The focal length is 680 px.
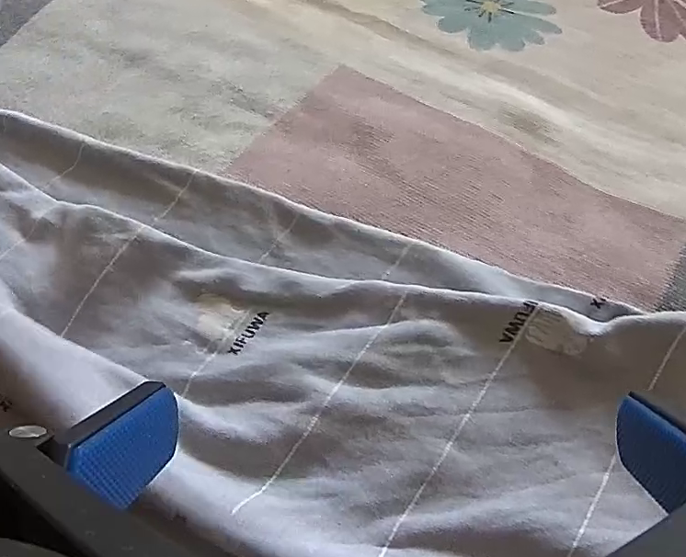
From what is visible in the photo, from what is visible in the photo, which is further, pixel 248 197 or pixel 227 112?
pixel 227 112

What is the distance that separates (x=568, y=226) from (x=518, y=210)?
0.02 meters

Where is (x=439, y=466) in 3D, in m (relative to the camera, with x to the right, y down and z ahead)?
(0.028, 0.057, 0.200)

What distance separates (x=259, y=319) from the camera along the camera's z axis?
231mm

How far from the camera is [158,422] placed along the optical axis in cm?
12.6

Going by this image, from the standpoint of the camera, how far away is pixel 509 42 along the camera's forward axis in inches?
12.26

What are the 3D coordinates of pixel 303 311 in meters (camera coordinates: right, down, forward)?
(-0.013, 0.011, 0.231)

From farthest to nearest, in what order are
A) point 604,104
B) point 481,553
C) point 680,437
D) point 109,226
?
point 604,104 → point 109,226 → point 481,553 → point 680,437

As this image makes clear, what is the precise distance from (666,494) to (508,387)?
0.346 ft

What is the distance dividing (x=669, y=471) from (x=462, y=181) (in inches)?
6.86

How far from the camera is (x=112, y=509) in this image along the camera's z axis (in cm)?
7.5

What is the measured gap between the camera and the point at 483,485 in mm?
197

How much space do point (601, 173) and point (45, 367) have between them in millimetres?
228

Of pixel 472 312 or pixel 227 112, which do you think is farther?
pixel 227 112

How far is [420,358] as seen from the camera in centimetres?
21.7

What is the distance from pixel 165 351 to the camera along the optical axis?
22.7cm

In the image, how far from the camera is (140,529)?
0.234ft

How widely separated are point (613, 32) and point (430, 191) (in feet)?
0.49

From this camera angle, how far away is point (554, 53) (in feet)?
1.01

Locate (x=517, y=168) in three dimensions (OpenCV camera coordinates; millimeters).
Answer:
(70, -44, 268)

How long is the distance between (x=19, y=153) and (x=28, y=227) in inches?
1.84

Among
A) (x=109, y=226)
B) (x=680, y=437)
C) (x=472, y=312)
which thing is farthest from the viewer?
(x=109, y=226)
